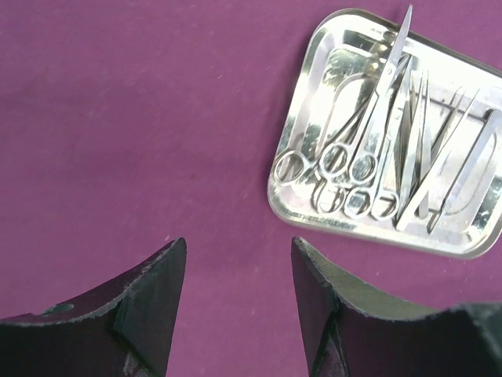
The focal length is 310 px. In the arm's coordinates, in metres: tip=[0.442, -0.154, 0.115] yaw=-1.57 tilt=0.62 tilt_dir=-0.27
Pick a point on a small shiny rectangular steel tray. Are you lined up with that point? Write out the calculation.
Small shiny rectangular steel tray: pixel (335, 82)
Where the gripper would land if it went straight down: (220, 192)
Offset right in the picture: about 0.089 m
Offset up in the picture: about 0.085 m
Picture right, in the arm's axes = (cos(yaw), sin(yaw)) = (cos(-1.57), sin(-1.57)) = (0.001, -1.000)
Picture up, in the arm's axes = (-sin(yaw), cos(yaw)) = (1.000, 0.001)
Move = offset right * picture right + offset up * picture up = 0.089 * (0.001, -1.000) + 0.085 * (1.000, 0.001) = (0.085, -0.089) m
New position = tip + move = (0.442, -0.154) + (0.085, -0.089) = (0.527, -0.243) m
Length of the move = sqrt(0.085^2 + (-0.089)^2) = 0.123 m
Lined up (within 0.02 m)? 0.123 >= 0.02, so no
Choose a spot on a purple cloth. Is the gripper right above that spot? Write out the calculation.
Purple cloth: pixel (143, 109)
Where the gripper would land if it went straight down: (220, 192)
Offset right in the picture: about -0.052 m
Offset up in the picture: about 0.062 m
Picture right, in the arm's axes = (cos(yaw), sin(yaw)) = (cos(-1.57), sin(-1.57)) = (0.001, -1.000)
Picture up, in the arm's axes = (-sin(yaw), cos(yaw)) = (1.000, 0.001)
Move = offset right * picture right + offset up * picture up = -0.052 * (0.001, -1.000) + 0.062 * (1.000, 0.001) = (0.062, 0.052) m
New position = tip + move = (0.442, -0.154) + (0.062, 0.052) = (0.504, -0.102) m
Length of the move = sqrt(0.062^2 + 0.052^2) = 0.081 m
Lined up (within 0.02 m)? 0.081 >= 0.02, so no
